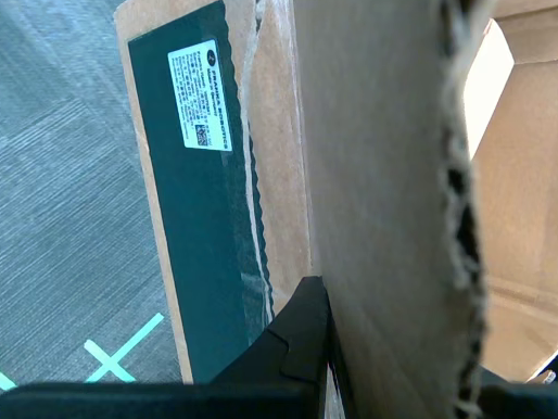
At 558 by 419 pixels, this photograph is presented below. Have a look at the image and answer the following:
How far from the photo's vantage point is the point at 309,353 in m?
0.06

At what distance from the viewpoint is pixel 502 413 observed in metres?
0.03

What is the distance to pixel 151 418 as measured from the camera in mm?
32

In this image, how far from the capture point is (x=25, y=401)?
32 mm

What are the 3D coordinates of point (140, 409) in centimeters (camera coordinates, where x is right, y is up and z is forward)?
(-1.1, -1.5, 3.2)

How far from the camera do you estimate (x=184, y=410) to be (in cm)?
3.2

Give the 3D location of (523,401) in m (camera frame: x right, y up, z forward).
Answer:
(0.019, -0.015, 0.032)

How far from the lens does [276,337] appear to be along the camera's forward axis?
2.67 inches

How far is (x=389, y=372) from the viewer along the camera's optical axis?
0.06m

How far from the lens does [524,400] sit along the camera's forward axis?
32 mm

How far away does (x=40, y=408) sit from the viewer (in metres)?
0.03
